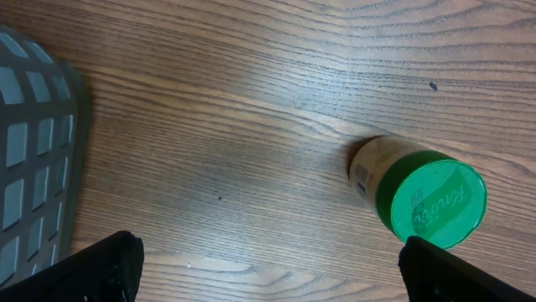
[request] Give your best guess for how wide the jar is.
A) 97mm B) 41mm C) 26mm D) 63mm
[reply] D
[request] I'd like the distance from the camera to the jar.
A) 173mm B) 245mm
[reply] A
